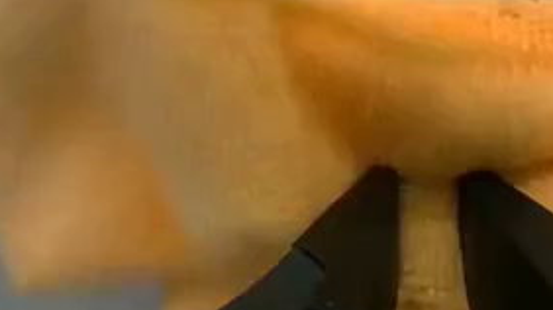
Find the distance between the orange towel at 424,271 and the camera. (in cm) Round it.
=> 10 cm from the camera.
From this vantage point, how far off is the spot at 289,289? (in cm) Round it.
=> That's 7 cm.
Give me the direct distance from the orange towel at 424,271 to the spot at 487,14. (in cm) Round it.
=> Somewhere around 4 cm.
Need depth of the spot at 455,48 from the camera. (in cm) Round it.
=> Estimated at 9 cm.
